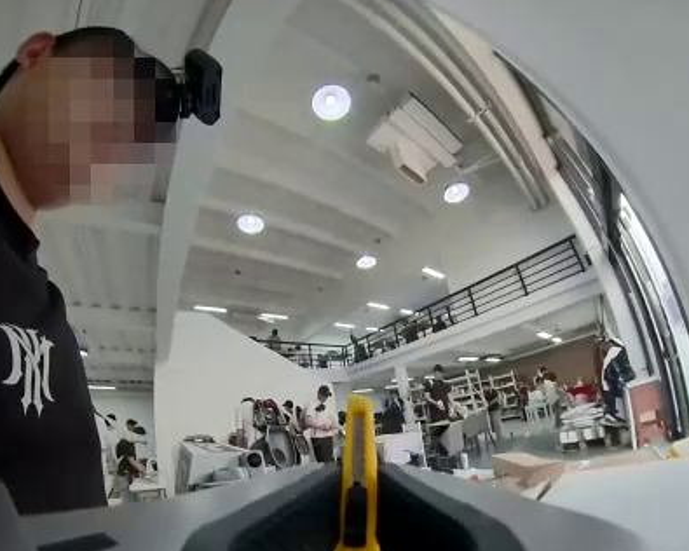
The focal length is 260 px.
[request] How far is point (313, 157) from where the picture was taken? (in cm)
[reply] It's 536.9 cm away.
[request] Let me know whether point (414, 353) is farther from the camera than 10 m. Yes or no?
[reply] no
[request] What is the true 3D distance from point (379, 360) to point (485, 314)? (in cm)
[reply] Estimated: 336.5 cm.
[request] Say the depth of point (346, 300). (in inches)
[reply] I'd say 342.0 in.
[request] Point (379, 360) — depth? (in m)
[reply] About 7.560 m.
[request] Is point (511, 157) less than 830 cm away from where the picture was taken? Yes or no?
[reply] yes
